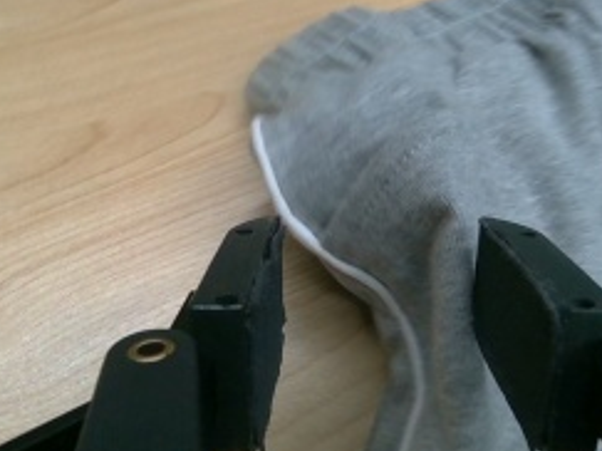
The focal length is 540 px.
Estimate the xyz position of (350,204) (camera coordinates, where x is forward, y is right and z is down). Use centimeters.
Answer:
(14.3, 1.3, -0.6)

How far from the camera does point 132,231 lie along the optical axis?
0.547 feet

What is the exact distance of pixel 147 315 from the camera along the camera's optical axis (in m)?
0.154

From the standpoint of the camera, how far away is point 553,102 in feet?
0.652

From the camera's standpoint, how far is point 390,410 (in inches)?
5.31

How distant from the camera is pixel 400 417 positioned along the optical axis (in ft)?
0.415

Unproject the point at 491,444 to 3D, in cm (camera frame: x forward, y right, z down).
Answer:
(10.1, 3.7, 4.2)

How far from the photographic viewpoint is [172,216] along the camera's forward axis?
0.171m

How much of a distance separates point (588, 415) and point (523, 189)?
11.3cm

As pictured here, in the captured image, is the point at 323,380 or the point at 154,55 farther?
the point at 154,55

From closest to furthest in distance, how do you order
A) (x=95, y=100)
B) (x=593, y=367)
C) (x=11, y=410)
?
(x=593, y=367)
(x=11, y=410)
(x=95, y=100)

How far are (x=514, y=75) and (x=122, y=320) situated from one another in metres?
0.164

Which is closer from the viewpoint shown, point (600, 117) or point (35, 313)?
point (35, 313)

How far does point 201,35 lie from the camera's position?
0.689ft

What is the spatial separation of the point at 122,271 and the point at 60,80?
0.260 ft

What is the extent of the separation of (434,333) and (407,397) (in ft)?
0.074

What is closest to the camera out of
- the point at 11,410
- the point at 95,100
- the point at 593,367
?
the point at 593,367

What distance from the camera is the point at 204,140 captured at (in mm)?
186

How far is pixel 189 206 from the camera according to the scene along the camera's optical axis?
173 mm

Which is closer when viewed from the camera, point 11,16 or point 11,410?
point 11,410

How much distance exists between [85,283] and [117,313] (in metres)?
0.013

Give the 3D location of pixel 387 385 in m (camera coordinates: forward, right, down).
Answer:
(0.147, 0.024, 0.044)

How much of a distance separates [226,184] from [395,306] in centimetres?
7.3
